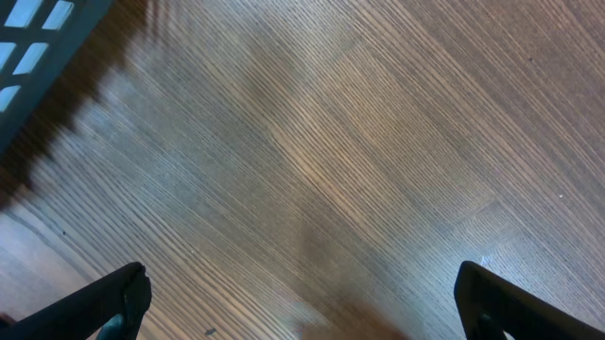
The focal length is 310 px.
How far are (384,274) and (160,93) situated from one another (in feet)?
0.79

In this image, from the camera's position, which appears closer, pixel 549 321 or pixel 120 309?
pixel 549 321

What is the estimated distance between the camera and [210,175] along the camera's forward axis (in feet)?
0.84

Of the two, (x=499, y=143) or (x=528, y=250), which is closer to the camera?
(x=499, y=143)

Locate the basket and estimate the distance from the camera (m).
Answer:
(39, 47), 0.189 m

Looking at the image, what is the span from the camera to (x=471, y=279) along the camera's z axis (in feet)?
0.29

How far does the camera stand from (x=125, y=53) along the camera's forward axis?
231 millimetres

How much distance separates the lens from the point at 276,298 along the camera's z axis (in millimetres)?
288

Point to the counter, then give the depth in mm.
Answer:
[312, 142], 240 mm

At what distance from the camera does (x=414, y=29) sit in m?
0.21

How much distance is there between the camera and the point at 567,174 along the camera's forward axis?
0.23 metres

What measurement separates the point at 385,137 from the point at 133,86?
0.20 metres

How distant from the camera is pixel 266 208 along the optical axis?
26.0cm

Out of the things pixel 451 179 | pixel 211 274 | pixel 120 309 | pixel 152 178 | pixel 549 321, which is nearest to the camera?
pixel 549 321

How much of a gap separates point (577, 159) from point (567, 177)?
0.01 meters

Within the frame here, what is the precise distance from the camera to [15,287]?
1.023 feet

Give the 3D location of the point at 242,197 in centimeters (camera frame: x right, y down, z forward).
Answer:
(-5.1, 2.3, 25.9)

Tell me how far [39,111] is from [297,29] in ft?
0.73

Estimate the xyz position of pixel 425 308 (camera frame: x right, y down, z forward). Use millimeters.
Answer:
(112, 126, 277)
